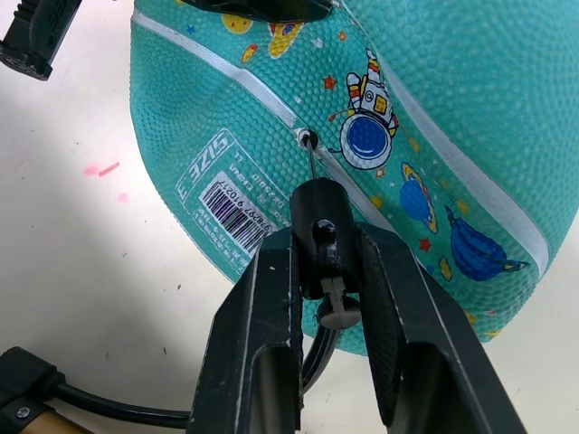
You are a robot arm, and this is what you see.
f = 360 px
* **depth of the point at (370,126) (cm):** 11.7
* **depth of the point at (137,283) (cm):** 20.7
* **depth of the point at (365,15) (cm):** 8.6
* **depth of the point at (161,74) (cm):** 14.5
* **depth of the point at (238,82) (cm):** 12.7
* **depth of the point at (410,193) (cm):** 11.3
